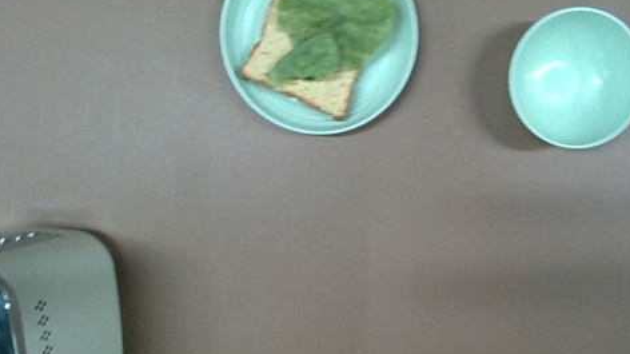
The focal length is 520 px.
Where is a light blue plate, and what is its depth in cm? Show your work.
Position in the image: (383, 79)
Edges: (220, 33), (418, 33)
Size in pixels = 418 − 220 = 198 px
Real size ≈ 20.3 cm
Depth = focal length × real size ÷ size in pixels = 520 × 20.3 ÷ 198 = 53.3 cm
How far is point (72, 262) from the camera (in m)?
0.49
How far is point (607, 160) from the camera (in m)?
0.57
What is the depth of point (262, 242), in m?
0.57
